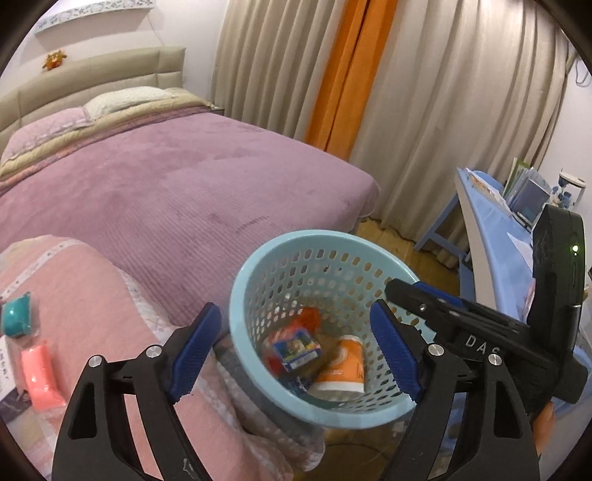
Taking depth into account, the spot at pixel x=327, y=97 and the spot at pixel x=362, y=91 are 27.3 cm apart.
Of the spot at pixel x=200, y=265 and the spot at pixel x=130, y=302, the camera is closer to the spot at pixel x=130, y=302.
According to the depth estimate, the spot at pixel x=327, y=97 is 141.4 cm from the camera.
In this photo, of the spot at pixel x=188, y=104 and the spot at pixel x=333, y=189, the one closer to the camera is the spot at pixel x=333, y=189.
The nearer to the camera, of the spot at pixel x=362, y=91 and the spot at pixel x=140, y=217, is the spot at pixel x=140, y=217.
